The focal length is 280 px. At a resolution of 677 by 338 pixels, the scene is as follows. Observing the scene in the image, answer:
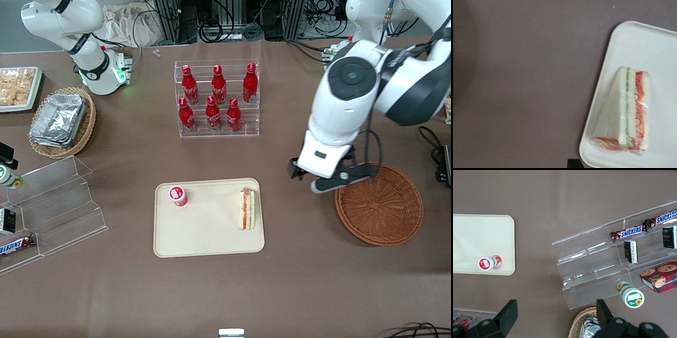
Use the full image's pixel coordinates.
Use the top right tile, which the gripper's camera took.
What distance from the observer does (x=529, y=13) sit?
1.564 feet

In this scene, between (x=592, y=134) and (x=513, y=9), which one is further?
(x=592, y=134)

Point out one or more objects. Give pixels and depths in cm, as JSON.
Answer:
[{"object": "sandwich", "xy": [624, 119], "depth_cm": 43.2}]

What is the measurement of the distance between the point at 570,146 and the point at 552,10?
0.807 feet

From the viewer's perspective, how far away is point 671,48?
1.664 feet

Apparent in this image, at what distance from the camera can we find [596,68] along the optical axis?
0.503m

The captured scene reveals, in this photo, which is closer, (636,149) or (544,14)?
(636,149)

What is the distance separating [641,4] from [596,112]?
0.663 feet

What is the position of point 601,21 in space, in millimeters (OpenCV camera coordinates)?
(62, -107, 490)

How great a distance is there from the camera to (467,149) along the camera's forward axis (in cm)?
50.4

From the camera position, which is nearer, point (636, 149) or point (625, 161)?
point (636, 149)

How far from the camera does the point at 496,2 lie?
0.468 m

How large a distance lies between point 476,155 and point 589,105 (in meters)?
0.227

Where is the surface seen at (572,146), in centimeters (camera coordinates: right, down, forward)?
(1.2, 11.2, 52.1)

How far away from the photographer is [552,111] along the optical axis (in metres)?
0.508

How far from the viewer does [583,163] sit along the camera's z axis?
1.727 ft

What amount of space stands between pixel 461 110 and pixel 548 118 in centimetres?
15.9

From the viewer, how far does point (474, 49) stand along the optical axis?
477 mm
